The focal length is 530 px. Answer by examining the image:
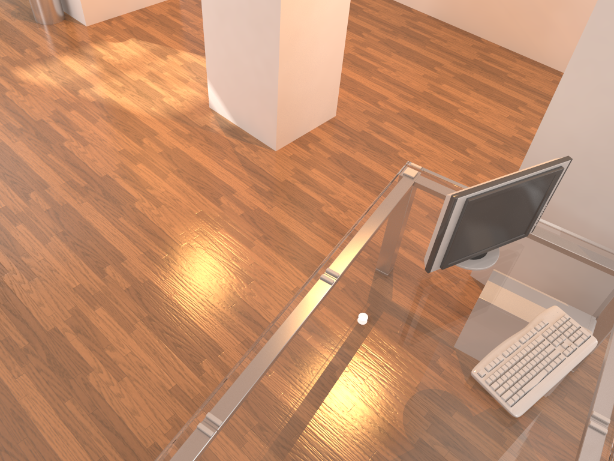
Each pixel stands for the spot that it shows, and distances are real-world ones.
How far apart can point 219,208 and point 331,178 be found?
77 centimetres

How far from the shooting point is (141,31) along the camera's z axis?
15.3 ft

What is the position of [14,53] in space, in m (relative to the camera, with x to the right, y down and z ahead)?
(-2.35, -1.42, 4.27)

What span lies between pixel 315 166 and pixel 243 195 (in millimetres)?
556

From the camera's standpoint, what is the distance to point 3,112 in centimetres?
373

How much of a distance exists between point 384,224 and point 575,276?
0.76m

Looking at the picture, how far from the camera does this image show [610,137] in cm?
206

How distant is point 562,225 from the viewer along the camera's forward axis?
7.86 feet

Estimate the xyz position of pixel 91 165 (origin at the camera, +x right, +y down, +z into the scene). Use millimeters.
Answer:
(-1382, -417, 3410)

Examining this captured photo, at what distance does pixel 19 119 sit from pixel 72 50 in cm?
98

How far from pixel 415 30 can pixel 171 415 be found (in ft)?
13.6

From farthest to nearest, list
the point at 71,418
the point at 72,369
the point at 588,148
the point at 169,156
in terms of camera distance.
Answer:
the point at 169,156
the point at 72,369
the point at 71,418
the point at 588,148

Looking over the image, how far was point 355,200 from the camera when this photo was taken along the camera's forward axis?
335 cm

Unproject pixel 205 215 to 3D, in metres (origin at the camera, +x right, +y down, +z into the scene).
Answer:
(-0.60, -0.09, 3.17)

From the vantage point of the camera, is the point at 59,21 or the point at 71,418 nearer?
the point at 71,418

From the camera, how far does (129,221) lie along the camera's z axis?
3096 millimetres

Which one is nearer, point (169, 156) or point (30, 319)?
point (30, 319)

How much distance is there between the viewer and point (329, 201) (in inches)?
131

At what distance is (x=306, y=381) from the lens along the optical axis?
1663 mm

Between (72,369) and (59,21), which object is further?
(59,21)

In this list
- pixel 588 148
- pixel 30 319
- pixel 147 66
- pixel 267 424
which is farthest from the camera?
pixel 147 66

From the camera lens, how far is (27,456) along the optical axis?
216 centimetres

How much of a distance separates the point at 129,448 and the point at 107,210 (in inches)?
57.1
